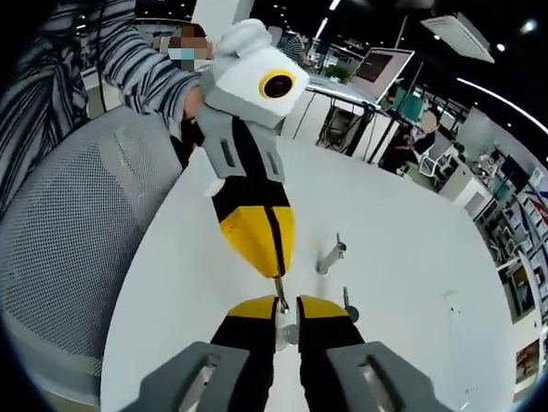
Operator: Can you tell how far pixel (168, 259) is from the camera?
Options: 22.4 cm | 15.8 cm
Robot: 22.4 cm
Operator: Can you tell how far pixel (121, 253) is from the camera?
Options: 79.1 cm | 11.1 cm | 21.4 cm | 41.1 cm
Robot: 21.4 cm
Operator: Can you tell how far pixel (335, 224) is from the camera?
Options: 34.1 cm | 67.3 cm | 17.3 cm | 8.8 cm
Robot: 34.1 cm
